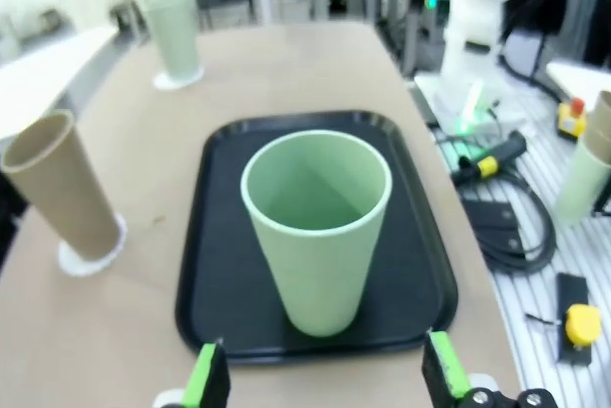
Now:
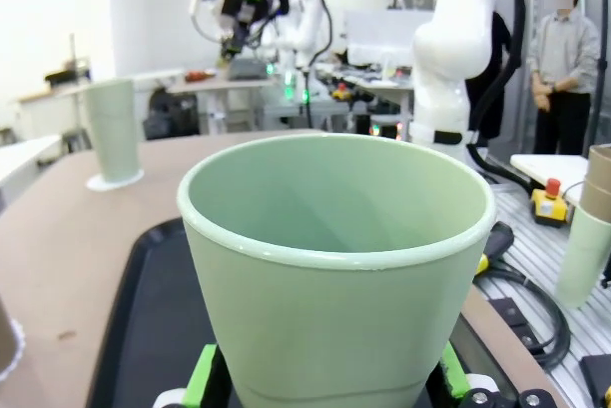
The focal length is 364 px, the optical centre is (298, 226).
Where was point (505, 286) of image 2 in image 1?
[510, 190]
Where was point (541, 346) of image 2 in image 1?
[524, 252]
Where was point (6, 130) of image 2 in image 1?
[51, 11]
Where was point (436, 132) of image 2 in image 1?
[467, 42]
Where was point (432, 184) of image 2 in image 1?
[373, 172]
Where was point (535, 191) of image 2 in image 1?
[561, 105]
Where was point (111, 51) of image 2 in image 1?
out of view
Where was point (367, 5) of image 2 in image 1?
out of view
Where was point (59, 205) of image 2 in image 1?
[132, 106]
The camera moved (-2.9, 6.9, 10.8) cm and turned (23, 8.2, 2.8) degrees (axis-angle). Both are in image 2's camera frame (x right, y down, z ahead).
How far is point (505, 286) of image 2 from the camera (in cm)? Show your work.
In image 1: (510, 190)
Lens distortion: too large to triangulate
Depth by eye ≈ 52.1 cm
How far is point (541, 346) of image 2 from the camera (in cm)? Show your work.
In image 1: (524, 252)
Lens distortion: too large to triangulate
Depth by eye ≈ 37.6 cm
